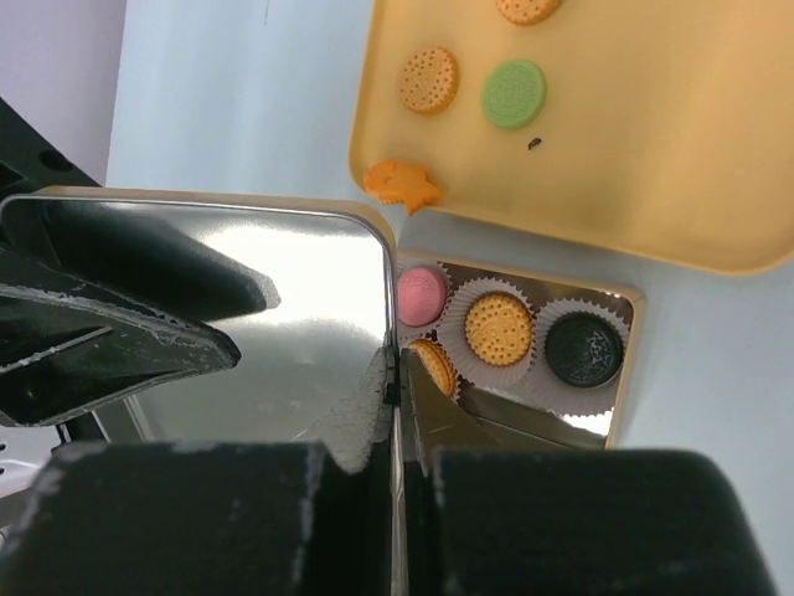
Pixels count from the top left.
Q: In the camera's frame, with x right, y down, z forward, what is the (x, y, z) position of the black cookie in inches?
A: 4.4, 1.1, 11.8
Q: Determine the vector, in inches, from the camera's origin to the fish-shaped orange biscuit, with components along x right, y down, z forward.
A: -0.3, -3.5, 14.2
